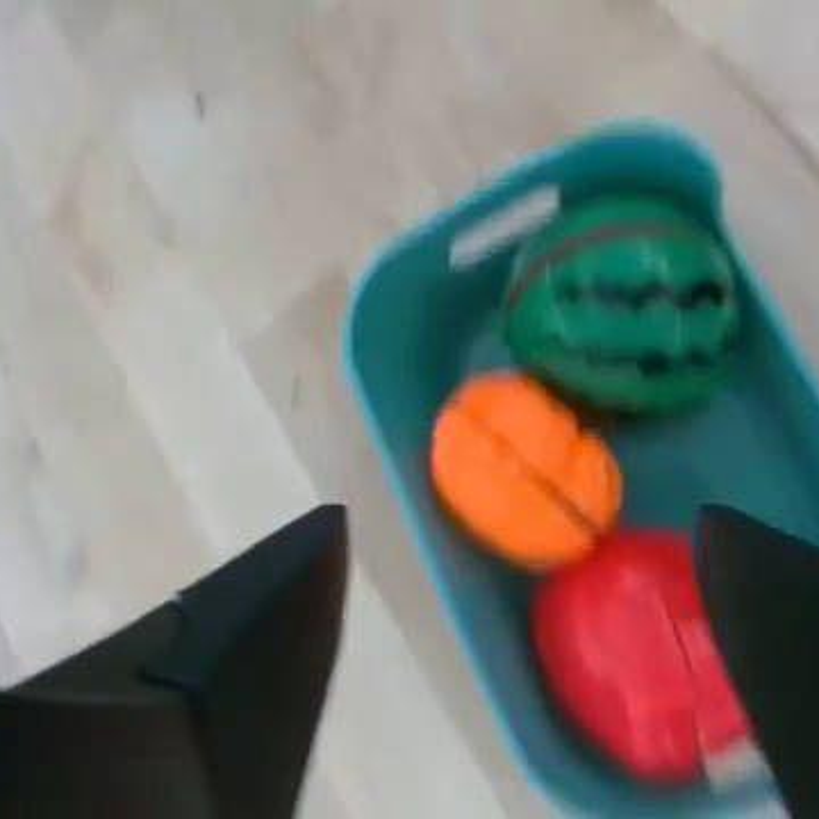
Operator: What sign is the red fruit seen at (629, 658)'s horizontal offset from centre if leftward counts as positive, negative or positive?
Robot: negative
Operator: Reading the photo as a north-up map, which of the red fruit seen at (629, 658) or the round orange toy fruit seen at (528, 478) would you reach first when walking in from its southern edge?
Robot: the red fruit
